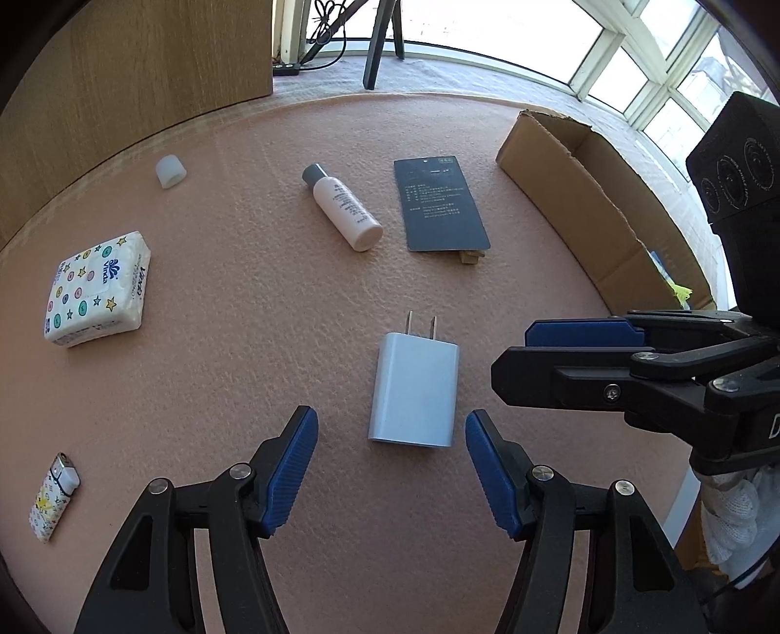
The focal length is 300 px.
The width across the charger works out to 3.5 centimetres.
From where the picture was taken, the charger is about 12.3 centimetres away.
